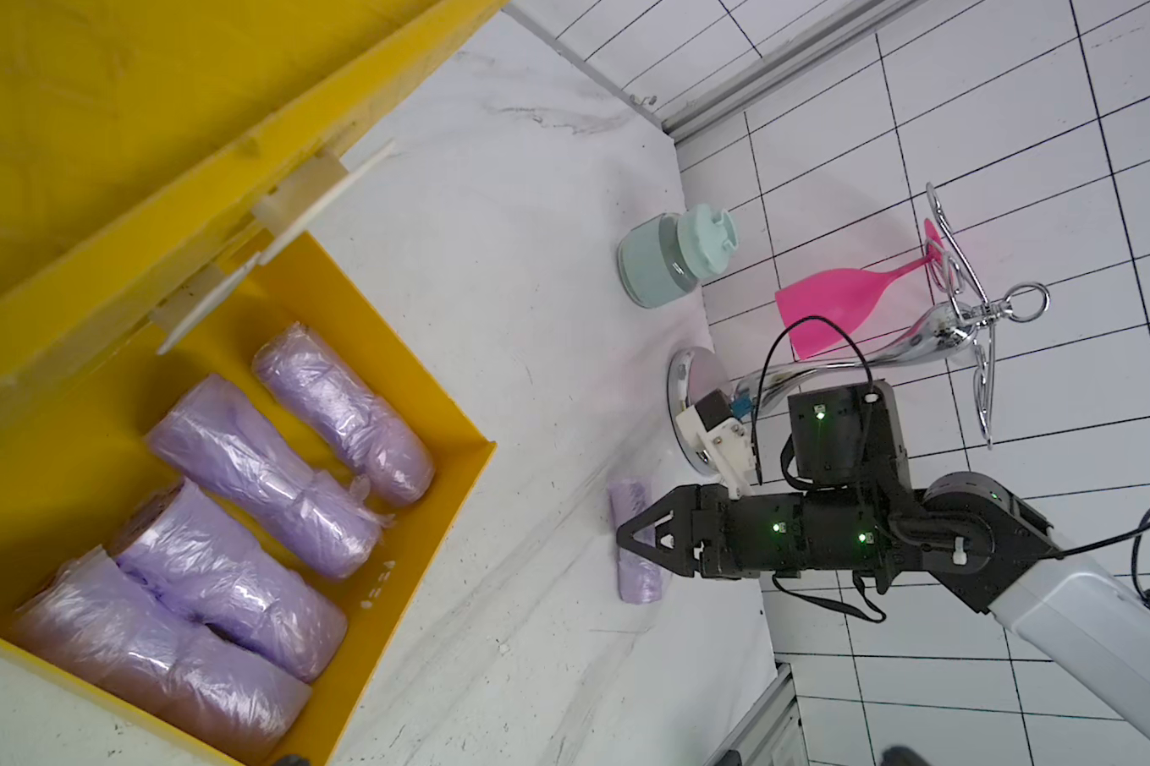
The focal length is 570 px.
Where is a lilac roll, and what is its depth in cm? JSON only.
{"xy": [319, 390], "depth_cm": 29.5}
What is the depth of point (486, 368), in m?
0.43
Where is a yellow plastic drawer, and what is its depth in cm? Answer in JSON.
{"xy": [25, 118], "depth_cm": 7.0}
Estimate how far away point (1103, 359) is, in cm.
55.8
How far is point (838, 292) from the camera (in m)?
0.63
